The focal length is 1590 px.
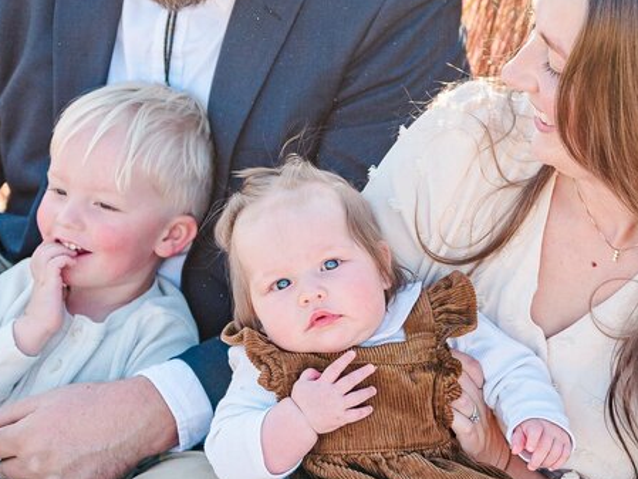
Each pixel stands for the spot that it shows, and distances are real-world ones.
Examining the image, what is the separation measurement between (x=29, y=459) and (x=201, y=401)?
32 centimetres

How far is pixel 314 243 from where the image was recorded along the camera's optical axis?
8.44 ft

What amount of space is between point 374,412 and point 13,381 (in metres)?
0.76

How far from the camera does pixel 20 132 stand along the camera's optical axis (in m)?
3.35

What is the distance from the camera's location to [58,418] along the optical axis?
2859mm

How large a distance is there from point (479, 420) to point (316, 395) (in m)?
0.27

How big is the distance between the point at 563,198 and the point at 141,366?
87 cm

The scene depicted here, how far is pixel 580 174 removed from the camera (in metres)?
2.55

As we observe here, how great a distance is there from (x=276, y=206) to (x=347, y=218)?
12 cm

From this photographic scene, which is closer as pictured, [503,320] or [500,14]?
[503,320]

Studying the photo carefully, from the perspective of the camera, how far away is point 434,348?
8.52 ft

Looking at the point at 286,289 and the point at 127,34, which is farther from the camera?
the point at 127,34

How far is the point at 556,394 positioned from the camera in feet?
8.51

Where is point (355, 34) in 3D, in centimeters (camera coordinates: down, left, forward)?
(-40, -7, 309)

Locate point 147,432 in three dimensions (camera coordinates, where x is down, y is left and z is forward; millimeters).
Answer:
(346, 308, 2869)

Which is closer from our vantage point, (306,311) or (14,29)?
(306,311)

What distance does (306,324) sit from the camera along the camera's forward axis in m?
2.56

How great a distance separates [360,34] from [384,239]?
533 millimetres

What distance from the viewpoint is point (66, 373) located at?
3.03 meters

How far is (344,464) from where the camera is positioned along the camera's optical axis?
8.47ft

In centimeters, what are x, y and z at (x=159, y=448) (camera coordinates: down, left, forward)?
(38, 29, 289)
